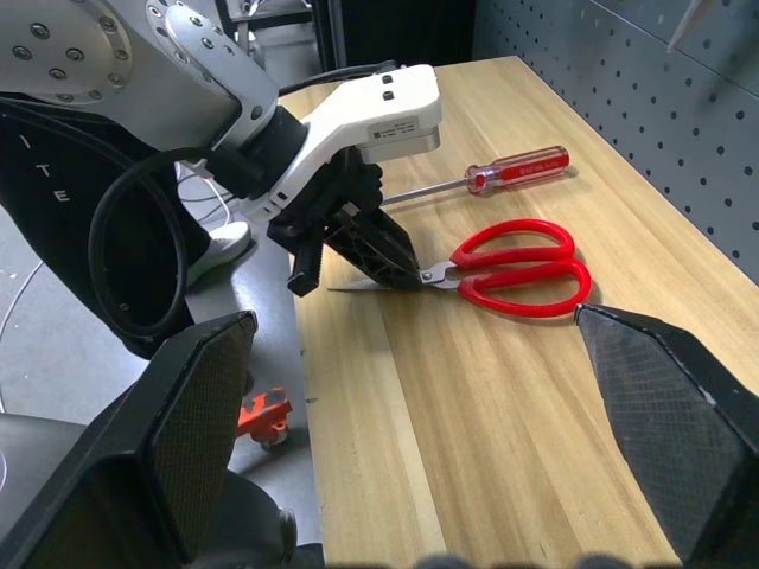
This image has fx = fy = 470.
<question>Which way should the camera turn, left or right, for the screwdriver located at (536, 165) to still be visible after whatever is at the centre of the current view has left the frame?</question>
<answer>right</answer>
<question>Would the scissors located at (562, 263) appear on the right or left if this photo were shown mirrored?</question>
<answer>left</answer>
<question>If the arm reached for the image centre instead of the screwdriver located at (536, 165), which way would it be off from the screwdriver located at (536, 165), left or right?</question>
<answer>left</answer>
